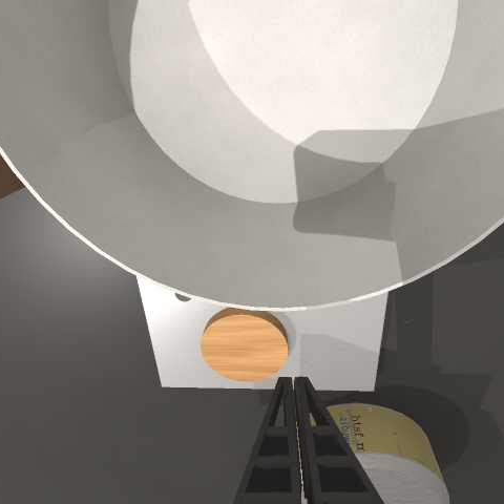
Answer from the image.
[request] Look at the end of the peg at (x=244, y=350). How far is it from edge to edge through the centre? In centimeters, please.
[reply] 4
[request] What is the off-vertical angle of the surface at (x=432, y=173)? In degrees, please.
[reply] 8
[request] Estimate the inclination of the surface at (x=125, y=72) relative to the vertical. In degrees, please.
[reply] 89
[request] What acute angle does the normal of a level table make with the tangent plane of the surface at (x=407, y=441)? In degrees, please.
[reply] 0
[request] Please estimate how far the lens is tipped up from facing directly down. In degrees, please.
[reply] 28
